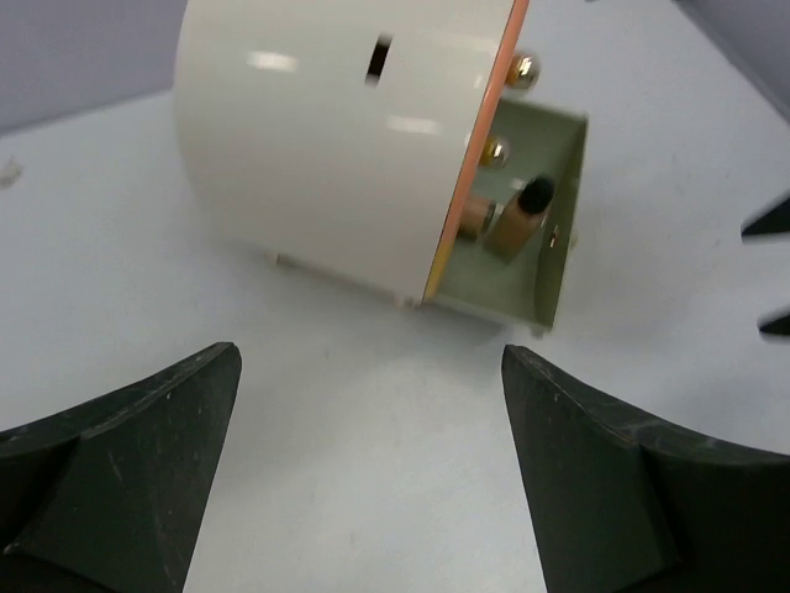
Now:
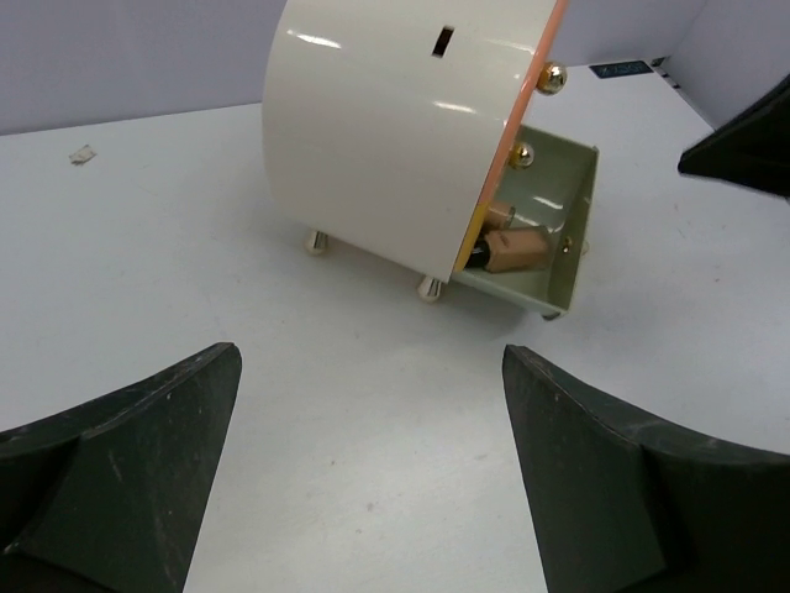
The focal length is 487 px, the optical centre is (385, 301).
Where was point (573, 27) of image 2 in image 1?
out of view
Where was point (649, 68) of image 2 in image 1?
out of view
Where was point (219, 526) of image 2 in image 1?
[206, 565]
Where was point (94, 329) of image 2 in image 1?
[51, 373]
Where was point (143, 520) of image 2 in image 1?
on the gripper
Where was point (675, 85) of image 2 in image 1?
out of view
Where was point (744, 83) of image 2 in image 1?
out of view
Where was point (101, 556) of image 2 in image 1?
on the gripper
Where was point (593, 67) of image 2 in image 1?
out of view
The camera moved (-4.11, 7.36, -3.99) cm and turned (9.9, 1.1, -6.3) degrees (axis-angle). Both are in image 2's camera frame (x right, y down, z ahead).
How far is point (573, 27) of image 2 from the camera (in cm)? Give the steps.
Match in image 1: out of view, so can't triangulate
Depth ≈ 68.1 cm
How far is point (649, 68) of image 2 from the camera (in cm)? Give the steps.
Match in image 1: out of view, so can't triangulate
Depth ≈ 76.6 cm
